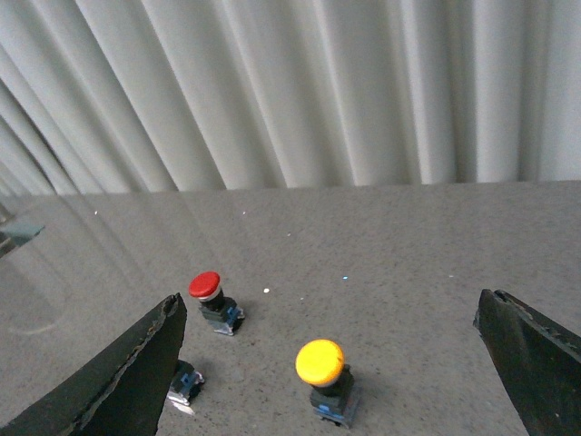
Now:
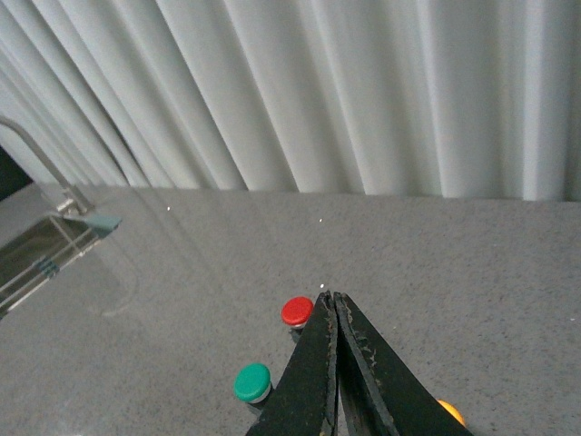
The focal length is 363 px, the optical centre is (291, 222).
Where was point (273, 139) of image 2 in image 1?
[199, 138]
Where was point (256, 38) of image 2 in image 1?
[174, 36]
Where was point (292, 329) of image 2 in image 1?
[199, 301]
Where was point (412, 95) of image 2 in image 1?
[321, 91]
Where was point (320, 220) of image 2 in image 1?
[244, 212]
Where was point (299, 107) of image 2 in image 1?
[220, 104]
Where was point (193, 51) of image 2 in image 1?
[115, 49]
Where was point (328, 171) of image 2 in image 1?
[252, 168]
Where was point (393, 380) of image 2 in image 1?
on the gripper
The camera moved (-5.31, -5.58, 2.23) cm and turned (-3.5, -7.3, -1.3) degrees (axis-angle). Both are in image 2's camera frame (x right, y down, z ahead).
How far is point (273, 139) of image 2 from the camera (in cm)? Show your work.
Same point in image 1: (199, 138)
Lens distortion: small
Without the rotation = (199, 138) rotated by (3.5, 7.3, 1.3) degrees = (248, 115)
Parallax in x = 248 - 273 = -25 px
Pixels from centre = 248 - 291 = -43 px
Depth = (focal length × move right - pixels from centre × move ahead) / parallax = (363 × (-5.31) - (-43) × 2.23) / (-25) = (-1927.53 - (-95.89)) / (-25) = -1831.64 / (-25) = 73.3 cm
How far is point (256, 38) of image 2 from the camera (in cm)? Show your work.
Same point in image 1: (174, 36)
Lens distortion: small
Without the rotation = (174, 36) rotated by (3.5, 7.3, 1.3) degrees = (225, 11)
Parallax in x = 225 - 256 = -31 px
Pixels from centre = 225 - 291 = -66 px
Depth = (focal length × move right - pixels from centre × move ahead) / parallax = (363 × (-5.31) - (-66) × 2.23) / (-31) = (-1927.53 - (-147.18)) / (-31) = -1780.35 / (-31) = 57.4 cm
